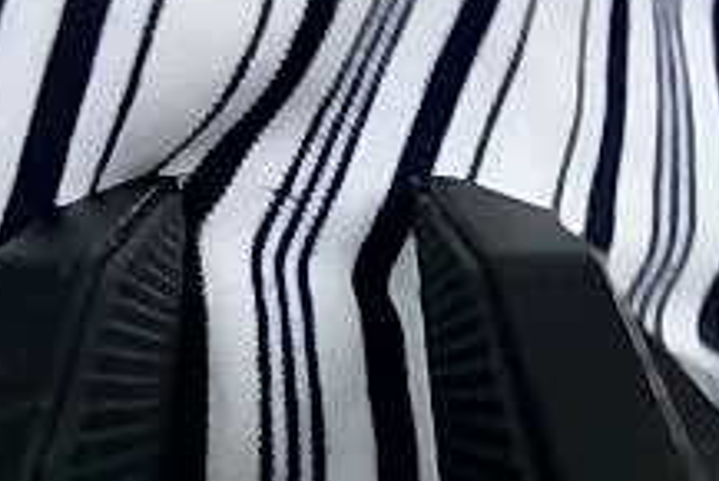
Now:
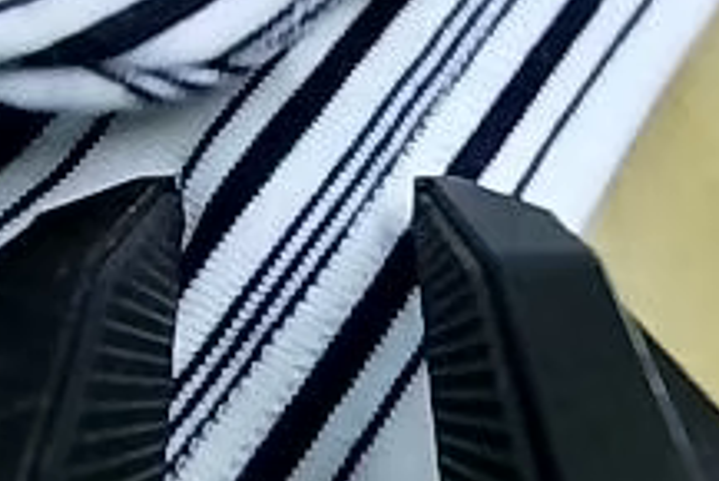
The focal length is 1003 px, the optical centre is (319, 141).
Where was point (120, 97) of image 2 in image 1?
moved
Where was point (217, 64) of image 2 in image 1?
moved
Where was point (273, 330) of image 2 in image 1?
moved
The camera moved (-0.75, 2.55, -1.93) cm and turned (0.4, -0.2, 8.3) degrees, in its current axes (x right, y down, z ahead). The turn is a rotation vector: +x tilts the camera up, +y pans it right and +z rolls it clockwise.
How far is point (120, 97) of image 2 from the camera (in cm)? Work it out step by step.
Match in image 1: it moved, so can't triangulate
Depth ≈ 9.5 cm
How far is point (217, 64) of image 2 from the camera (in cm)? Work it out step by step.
Match in image 1: it moved, so can't triangulate
Depth ≈ 10.0 cm
